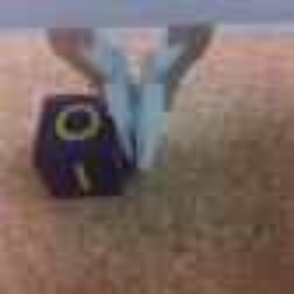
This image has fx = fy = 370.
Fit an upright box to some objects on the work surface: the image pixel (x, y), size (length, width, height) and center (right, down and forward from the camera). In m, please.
- dark purple cube: [75, 152]; [0.038, 0.034, 0.038]; [-0.030, -0.001, 0.175] m

